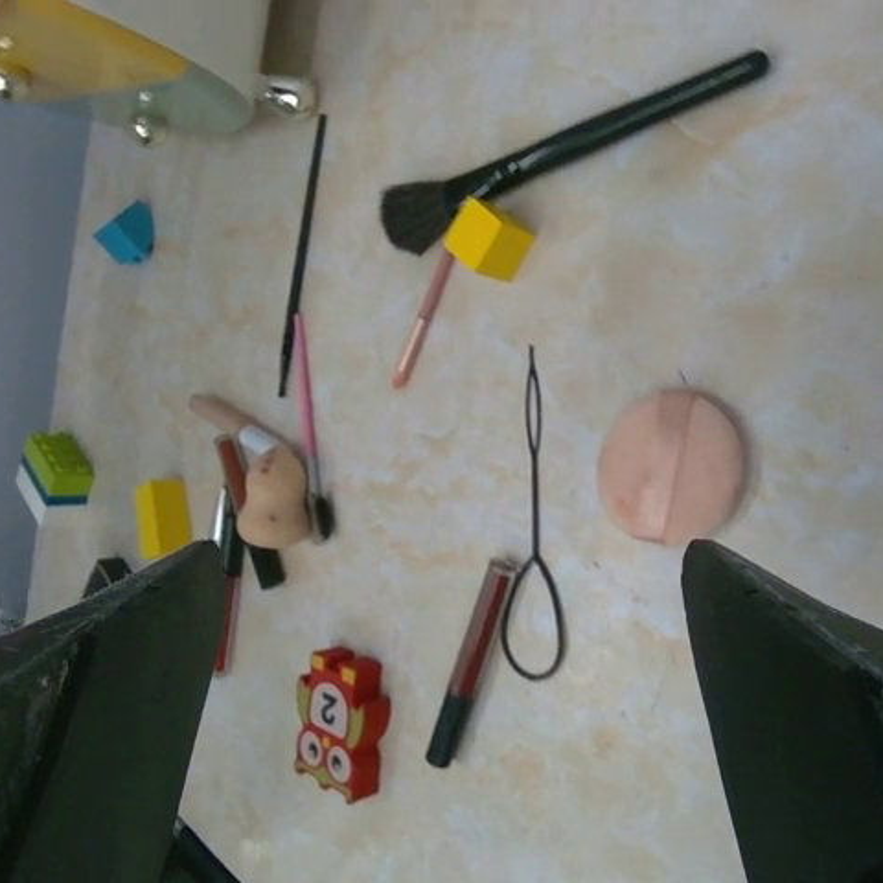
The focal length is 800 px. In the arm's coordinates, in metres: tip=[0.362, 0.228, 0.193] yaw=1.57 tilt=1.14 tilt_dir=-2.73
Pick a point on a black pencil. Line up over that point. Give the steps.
Black pencil: at (287, 344)
Where the gripper would land: (785, 549)
Offset right in the image ≈ -0.283 m
Offset up in the image ≈ 0.117 m
Image right, in the arm's axes = (cos(yaw), sin(yaw)) = (cos(1.57), sin(1.57)) = (0.001, 1.000)
Image up, in the arm's axes = (-sin(yaw), cos(yaw)) = (-1.000, 0.001)
Move = offset right · image right + offset up · image up = -0.283 · (0.001, 1.000) + 0.117 · (-1.000, 0.001) = (-0.117, -0.283) m
Goal = tip + move = (0.362, 0.228) + (-0.117, -0.283) = (0.245, -0.055) m
Distance to move = √((-0.117)² + (-0.283)²) = 0.306 m
Already lined up (within 0.02 m)? 0.306 ≥ 0.02, so no
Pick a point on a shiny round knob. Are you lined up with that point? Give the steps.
Shiny round knob: at (6, 78)
Where the gripper would land: (785, 549)
Offset right in the image ≈ -0.330 m
Offset up in the image ≈ 0.237 m
Image right, in the arm's axes = (cos(yaw), sin(yaw)) = (cos(1.57), sin(1.57)) = (0.001, 1.000)
Image up, in the arm's axes = (-sin(yaw), cos(yaw)) = (-1.000, 0.001)
Move = offset right · image right + offset up · image up = -0.330 · (0.001, 1.000) + 0.237 · (-1.000, 0.001) = (-0.237, -0.330) m
Goal = tip + move = (0.362, 0.228) + (-0.237, -0.330) = (0.125, -0.102) m
Distance to move = √((-0.237)² + (-0.330)²) = 0.406 m
Lined up (within 0.02 m)? 0.406 ≥ 0.02, so no
